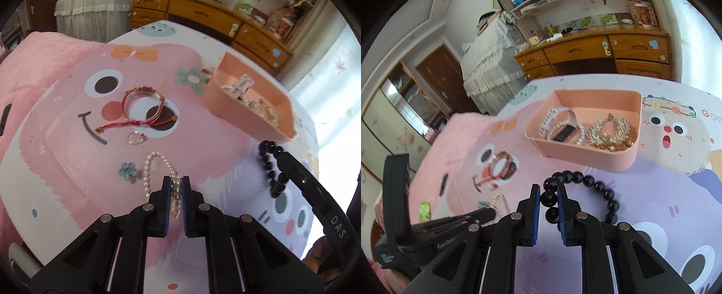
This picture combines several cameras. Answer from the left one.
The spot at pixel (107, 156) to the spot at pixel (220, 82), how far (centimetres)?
23.1 cm
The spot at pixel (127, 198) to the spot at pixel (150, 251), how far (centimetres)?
7.1 cm
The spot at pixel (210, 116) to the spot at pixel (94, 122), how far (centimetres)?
17.2 cm
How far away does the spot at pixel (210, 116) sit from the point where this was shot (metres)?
0.207 m
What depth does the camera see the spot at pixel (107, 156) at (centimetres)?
15.4 cm
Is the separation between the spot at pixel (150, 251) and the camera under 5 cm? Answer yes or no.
no
